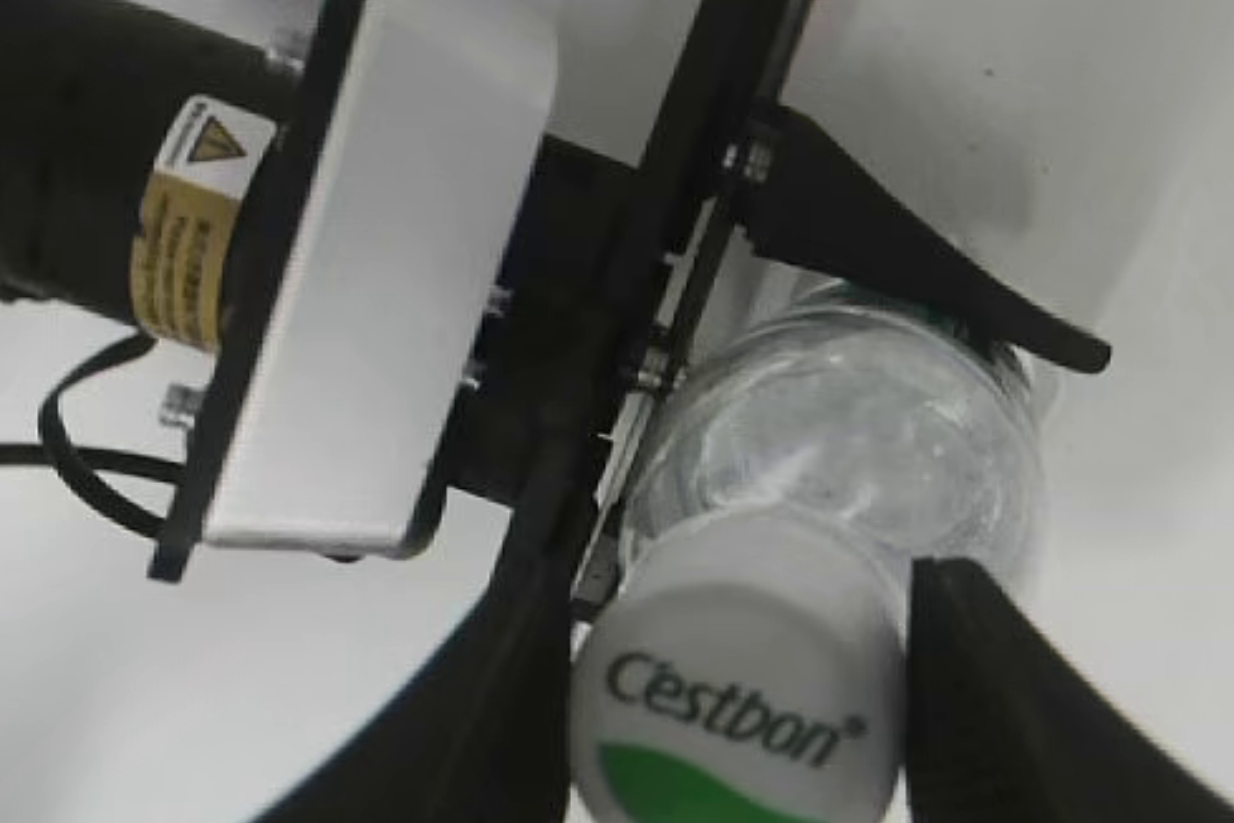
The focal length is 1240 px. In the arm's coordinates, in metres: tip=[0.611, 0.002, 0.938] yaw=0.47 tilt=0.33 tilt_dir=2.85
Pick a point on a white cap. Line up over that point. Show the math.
White cap: pixel (740, 680)
Spot straight below the gripper: (744, 652)
Gap right in the picture ≈ 0.005 m
Gap up in the picture ≈ 0.007 m (measured parallel to the ground, though from here the point appears below the landing spot)
Picture right, in the arm's axes = (cos(yaw), sin(yaw)) = (cos(0.47), sin(0.47)) = (0.892, 0.453)
Picture up, in the arm's axes = (-sin(yaw), cos(yaw)) = (-0.453, 0.892)
Move = gap right × picture right + gap up × picture up = 0.005 × (0.892, 0.453) + 0.007 × (-0.453, 0.892) = (0.001, 0.009) m
Goal = tip + move = (0.611, 0.002) + (0.001, 0.009) = (0.612, 0.011) m
Distance to move = √(0.001² + 0.009²) = 0.009 m
Lined up to begin with (within 0.02 m)? 0.009 < 0.02, so yes
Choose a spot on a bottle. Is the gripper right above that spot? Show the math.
Bottle: pixel (854, 440)
Spot straight below the gripper: (744, 652)
Gap right in the picture ≈ 0.005 m
Gap up in the picture ≈ 0.012 m
Picture right, in the arm's axes = (cos(yaw), sin(yaw)) = (cos(0.47), sin(0.47)) = (0.892, 0.453)
Picture up, in the arm's axes = (-sin(yaw), cos(yaw)) = (-0.453, 0.892)
Move = gap right × picture right + gap up × picture up = 0.005 × (0.892, 0.453) + 0.012 × (-0.453, 0.892) = (-0.001, 0.013) m
Goal = tip + move = (0.611, 0.002) + (-0.001, 0.013) = (0.610, 0.015) m
Distance to move = √((-0.001)² + 0.013²) = 0.013 m
Lined up (within 0.02 m)? 0.013 < 0.02, so yes
